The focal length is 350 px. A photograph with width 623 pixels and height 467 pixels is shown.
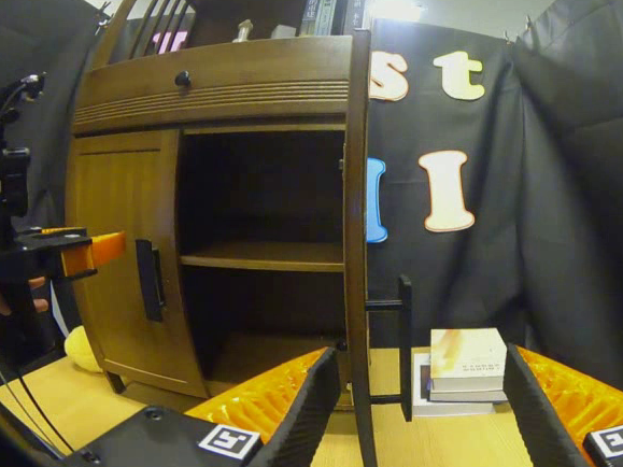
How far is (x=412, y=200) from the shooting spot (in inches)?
42.78

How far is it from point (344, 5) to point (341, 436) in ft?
3.062

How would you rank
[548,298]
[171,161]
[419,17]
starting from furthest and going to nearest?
[419,17] > [548,298] > [171,161]

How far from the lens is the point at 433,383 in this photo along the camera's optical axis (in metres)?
0.559

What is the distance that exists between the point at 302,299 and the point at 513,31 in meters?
1.544

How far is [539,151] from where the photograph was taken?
87.1cm

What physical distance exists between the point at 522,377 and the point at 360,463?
50.2 cm

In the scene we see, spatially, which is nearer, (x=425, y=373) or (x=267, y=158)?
(x=425, y=373)

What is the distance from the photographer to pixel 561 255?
767 mm

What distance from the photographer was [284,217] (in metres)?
0.843

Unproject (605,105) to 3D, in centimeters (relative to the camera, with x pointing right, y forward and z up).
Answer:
(66.9, 54.2, 34.5)

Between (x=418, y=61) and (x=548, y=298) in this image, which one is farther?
(x=418, y=61)

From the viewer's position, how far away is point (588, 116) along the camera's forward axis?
0.619 m

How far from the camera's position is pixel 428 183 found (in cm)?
107.8

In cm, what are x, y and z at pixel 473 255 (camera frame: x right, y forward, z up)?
(53.5, 105.9, -9.1)

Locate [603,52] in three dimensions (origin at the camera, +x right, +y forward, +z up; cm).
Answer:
(67.8, 51.0, 51.8)

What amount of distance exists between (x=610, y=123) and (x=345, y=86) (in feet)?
2.094

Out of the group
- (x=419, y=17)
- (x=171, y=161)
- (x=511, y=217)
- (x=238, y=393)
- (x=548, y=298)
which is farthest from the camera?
(x=419, y=17)

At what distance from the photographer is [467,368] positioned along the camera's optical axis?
1.851 ft

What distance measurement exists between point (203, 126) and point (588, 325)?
38.36 inches

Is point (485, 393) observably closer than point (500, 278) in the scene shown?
Yes

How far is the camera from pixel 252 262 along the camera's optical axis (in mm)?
502

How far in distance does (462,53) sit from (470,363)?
127.5cm
